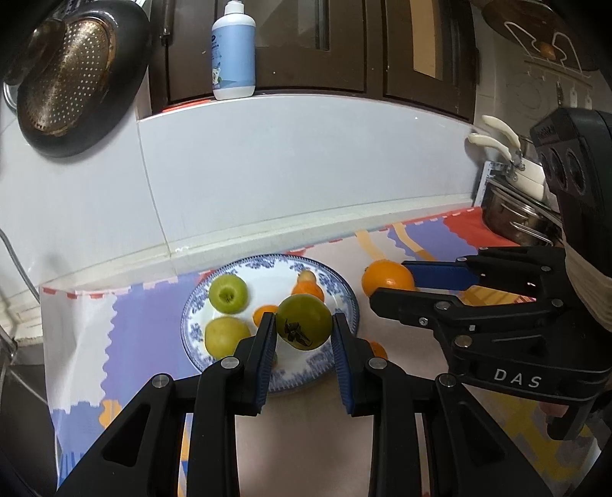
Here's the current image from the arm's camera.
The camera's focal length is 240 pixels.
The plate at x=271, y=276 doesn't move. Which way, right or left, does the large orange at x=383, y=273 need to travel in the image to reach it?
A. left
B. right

A

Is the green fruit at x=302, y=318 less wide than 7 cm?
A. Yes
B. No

A

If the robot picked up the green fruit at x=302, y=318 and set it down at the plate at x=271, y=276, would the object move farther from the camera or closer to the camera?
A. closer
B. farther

B

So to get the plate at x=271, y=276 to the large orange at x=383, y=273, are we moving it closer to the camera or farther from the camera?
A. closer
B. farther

A

